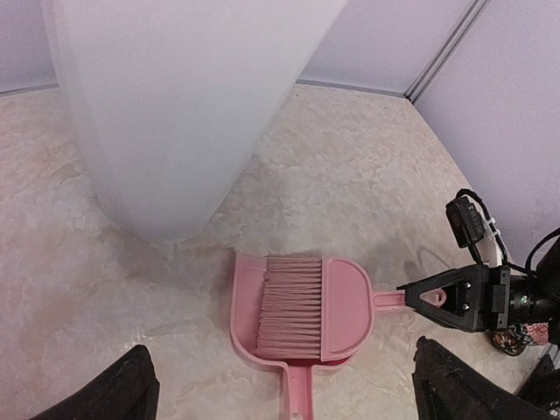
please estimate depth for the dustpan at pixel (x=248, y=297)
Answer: 31.6 cm
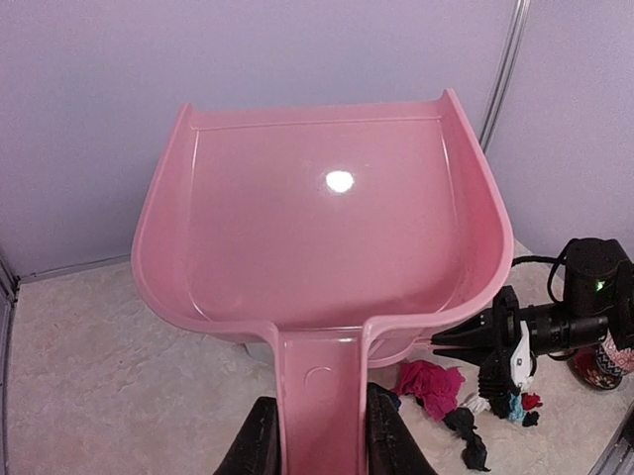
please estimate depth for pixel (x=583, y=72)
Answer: 59.1 cm
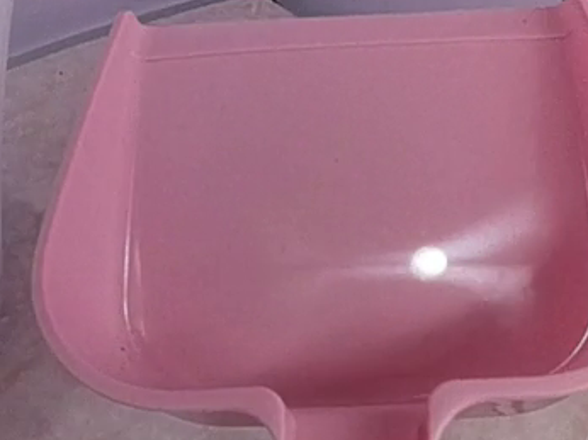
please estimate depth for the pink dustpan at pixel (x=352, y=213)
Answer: 15.0 cm
